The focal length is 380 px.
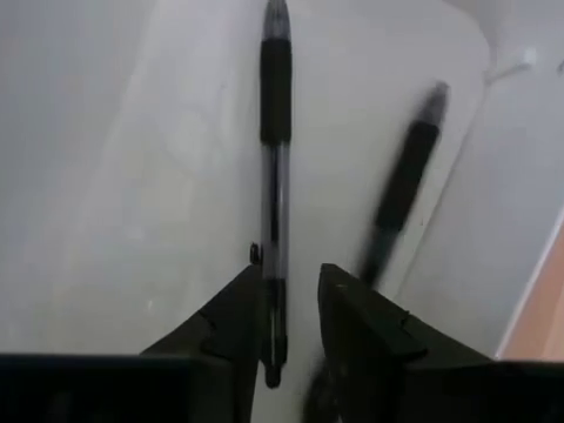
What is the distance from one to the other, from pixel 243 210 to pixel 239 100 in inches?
1.59

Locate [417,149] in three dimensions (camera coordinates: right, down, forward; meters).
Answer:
(0.050, -0.023, 0.145)

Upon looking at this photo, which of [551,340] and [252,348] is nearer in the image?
[252,348]

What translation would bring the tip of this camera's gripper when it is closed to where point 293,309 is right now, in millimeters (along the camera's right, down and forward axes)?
(1, 17, 35)

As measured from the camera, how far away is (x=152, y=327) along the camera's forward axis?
14.1cm

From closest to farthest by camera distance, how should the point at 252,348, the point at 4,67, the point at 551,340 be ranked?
the point at 252,348 < the point at 4,67 < the point at 551,340

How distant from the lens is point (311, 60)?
0.456ft

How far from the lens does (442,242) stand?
0.479 feet

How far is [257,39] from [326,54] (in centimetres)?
2.5

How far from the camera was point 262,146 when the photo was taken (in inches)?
5.54

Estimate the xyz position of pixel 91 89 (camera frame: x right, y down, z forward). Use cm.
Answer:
(-6.9, -4.4, 13.3)

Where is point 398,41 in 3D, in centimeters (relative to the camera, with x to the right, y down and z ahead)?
(4.3, -6.2, 14.2)

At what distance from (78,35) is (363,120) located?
0.108 metres

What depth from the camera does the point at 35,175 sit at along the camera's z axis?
5.27 inches

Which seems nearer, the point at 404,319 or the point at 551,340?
the point at 404,319

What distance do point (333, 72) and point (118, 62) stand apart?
7.8 centimetres

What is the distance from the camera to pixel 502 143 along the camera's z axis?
0.435 feet

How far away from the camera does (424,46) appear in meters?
0.143

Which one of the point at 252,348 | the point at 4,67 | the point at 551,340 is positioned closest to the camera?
the point at 252,348

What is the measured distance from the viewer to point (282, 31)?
13.5 cm

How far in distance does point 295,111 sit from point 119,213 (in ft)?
0.247

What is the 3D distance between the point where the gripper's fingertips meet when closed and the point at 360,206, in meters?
0.050

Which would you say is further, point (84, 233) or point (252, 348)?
point (84, 233)

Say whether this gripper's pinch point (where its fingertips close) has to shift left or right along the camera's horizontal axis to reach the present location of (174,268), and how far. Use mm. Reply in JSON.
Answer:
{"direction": "left", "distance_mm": 44}

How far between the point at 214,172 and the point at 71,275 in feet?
0.218

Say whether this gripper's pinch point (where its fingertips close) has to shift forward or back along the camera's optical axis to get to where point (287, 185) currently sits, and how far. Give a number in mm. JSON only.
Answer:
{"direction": "forward", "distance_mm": 31}

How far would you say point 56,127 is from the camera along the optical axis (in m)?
0.133
